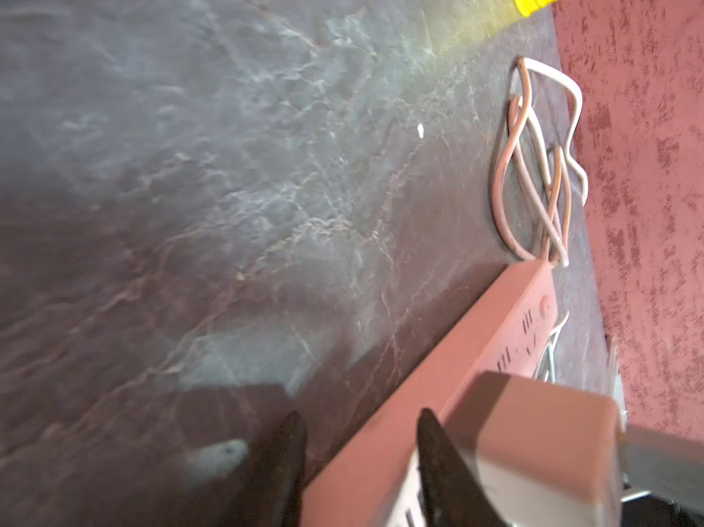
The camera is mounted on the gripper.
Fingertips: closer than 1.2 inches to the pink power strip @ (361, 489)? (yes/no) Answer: Yes
